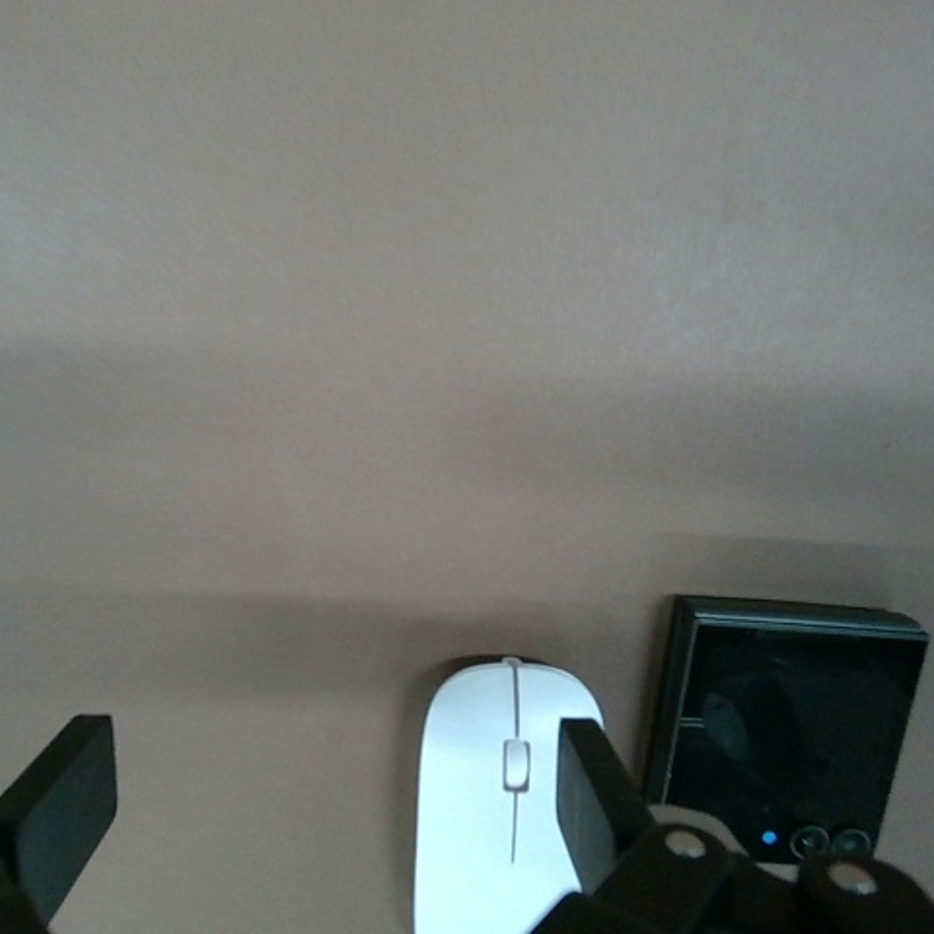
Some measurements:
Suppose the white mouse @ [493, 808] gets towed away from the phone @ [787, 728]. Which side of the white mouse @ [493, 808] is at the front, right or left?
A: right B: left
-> B
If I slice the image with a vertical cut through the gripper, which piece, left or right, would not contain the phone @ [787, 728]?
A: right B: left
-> B
